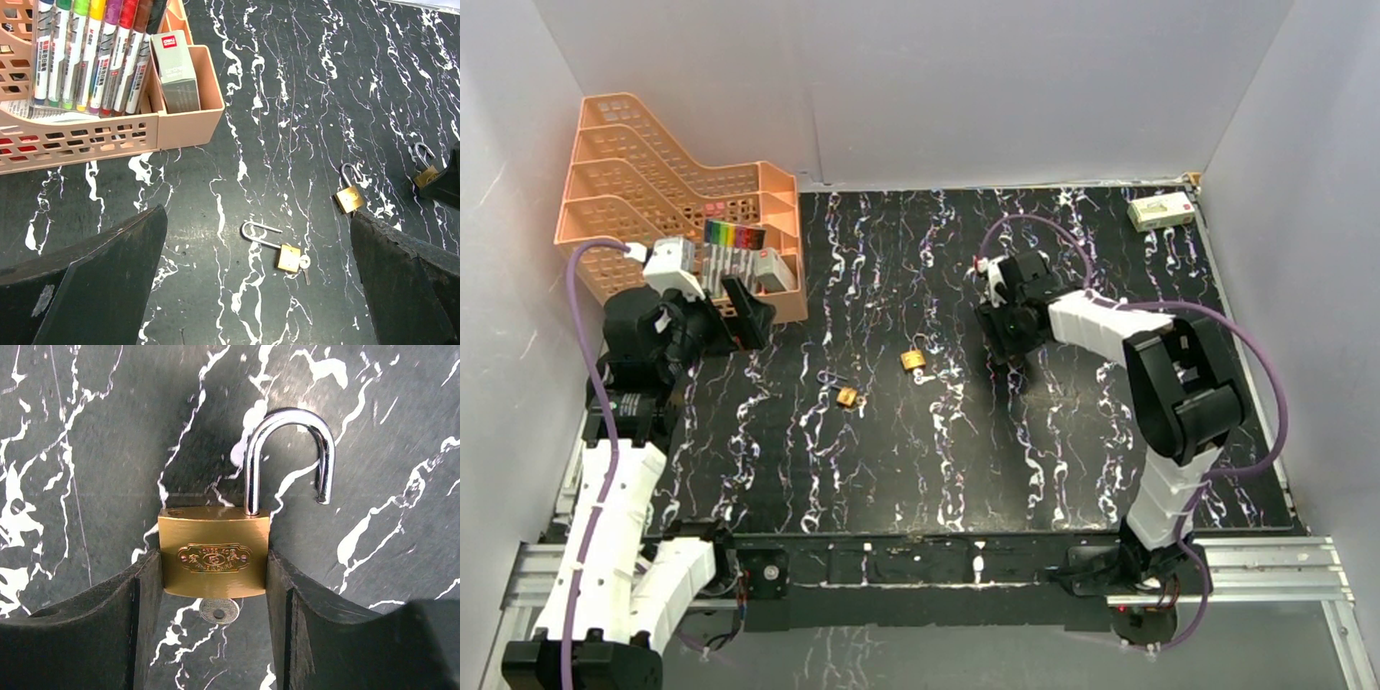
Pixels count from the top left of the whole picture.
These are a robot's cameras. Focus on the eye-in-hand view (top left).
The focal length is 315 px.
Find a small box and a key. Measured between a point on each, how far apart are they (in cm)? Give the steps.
Small box: pixel (176, 69), depth ~ 28.4 cm
Key: pixel (305, 262), depth ~ 40.1 cm
Offset across the image ~ 24.8 cm
Depth offset = 40.1 - 28.4 = 11.7 cm
Straight-line distance = sqrt(offset across the image**2 + depth offset**2) = sqrt(24.8**2 + 11.7**2) = 27.4 cm
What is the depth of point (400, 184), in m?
0.496
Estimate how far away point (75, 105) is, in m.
0.327
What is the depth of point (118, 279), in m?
0.100
